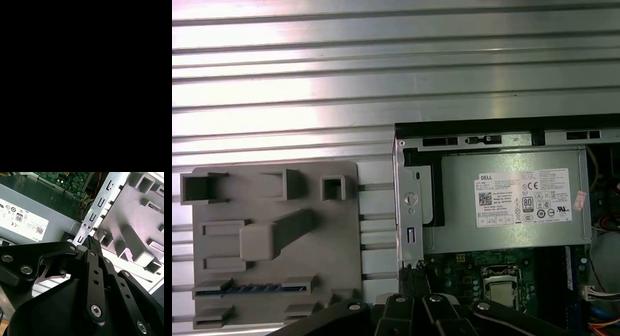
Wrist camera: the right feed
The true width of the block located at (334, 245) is 22 cm.
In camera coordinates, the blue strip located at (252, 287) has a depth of 35 cm.
